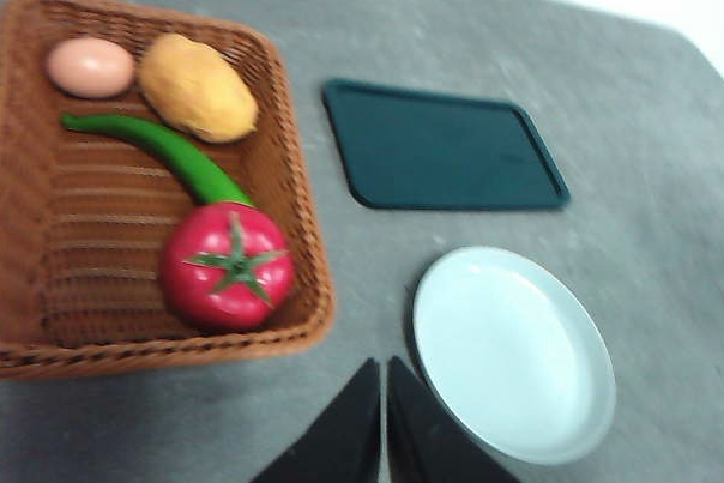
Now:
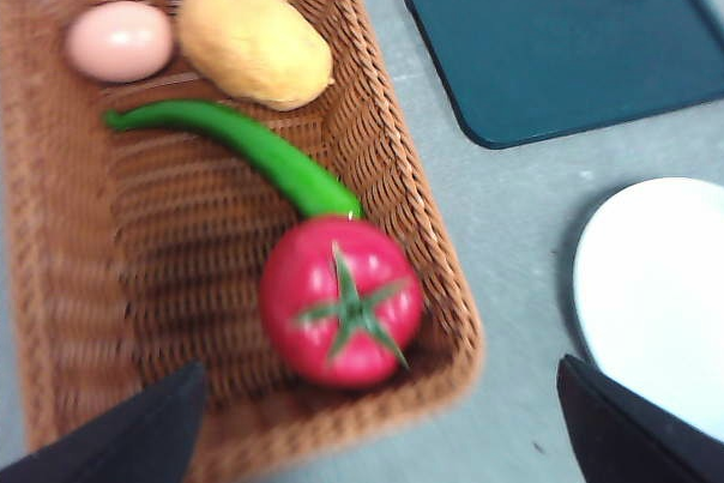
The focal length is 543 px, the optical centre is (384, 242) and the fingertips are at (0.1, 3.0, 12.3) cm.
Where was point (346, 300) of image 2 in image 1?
[233, 258]
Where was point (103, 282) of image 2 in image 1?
[30, 231]
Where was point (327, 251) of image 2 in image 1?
[224, 222]
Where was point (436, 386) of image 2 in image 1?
[291, 334]
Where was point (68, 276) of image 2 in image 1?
[5, 216]
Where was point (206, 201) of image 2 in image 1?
[131, 195]
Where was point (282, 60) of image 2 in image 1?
[218, 101]
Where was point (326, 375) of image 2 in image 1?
[207, 306]
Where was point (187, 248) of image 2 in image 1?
[107, 224]
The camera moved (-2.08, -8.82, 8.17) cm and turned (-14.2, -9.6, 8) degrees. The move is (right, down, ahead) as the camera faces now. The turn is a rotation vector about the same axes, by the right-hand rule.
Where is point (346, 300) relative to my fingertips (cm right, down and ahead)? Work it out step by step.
In image 1: (233, 258)
Lens distortion: small
With the camera's turn undone = (233, 258) rotated by (14.2, 9.6, -8) degrees = (320, 138)
Parallax in y = 138 - 300 = -162 px
Pixels from centre = 138 - 242 = -104 px
Depth = (focal length × move down - pixels from centre × move ahead) / parallax = (543 × (-8.82) - (-104) × 8.17) / (-162) = (-4789.26 - (-849.68)) / (-162) = -3939.58 / (-162) = 24.3 cm
Right of the camera = (x - centre x) × depth / focal length = (346 - 384) × 24.3 / 543 = -1.7 cm
Down from the camera = (y - centre y) × depth / focal length = (300 - 242) × 24.3 / 543 = 2.6 cm
From the fingertips = (right, down, depth) - fingertips = (-1.7, 2.6, 24.3) - (0.1, 3.0, 12.3) = (-1.8, -0.4, 12.0) cm
If I closed now, would that point be between the fingertips? no
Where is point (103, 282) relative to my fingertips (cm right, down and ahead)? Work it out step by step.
In image 1: (30, 231)
Lens distortion: small
With the camera's turn undone = (30, 231) rotated by (14.2, 9.6, -8) degrees = (134, 141)
Parallax in y = 141 - 282 = -141 px
Pixels from centre = 141 - 242 = -101 px
Depth = (focal length × move down - pixels from centre × move ahead) / parallax = (543 × (-8.82) - (-101) × 8.17) / (-141) = (-4789.26 - (-825.17)) / (-141) = -3964.09 / (-141) = 28.1 cm
Right of the camera ≈ -14.4 cm
Down from the camera ≈ 2.0 cm
From the fingertips = (right, down, depth) - fingertips = (-14.4, 2.0, 28.1) - (0.1, 3.0, 12.3) = (-14.5, -1.0, 15.8) cm
If I closed now, would that point be between the fingertips? no
